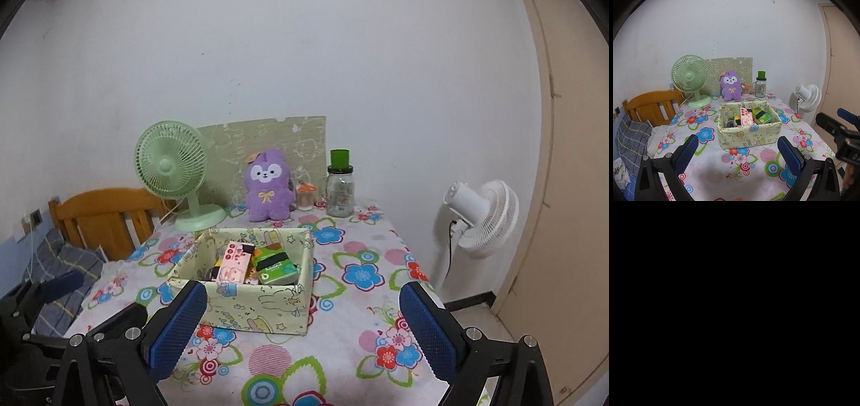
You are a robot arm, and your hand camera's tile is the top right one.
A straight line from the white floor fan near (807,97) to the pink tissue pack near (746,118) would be 733mm long.
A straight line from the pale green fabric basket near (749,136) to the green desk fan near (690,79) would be 396mm long.
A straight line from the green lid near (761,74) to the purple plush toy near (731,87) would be 222mm long.
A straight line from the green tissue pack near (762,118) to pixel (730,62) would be 515mm long.
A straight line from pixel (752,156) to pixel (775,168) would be 85mm long.
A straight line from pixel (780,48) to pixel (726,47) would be 460mm long.
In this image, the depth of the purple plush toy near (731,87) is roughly 609mm.
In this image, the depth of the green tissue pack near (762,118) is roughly 311mm.
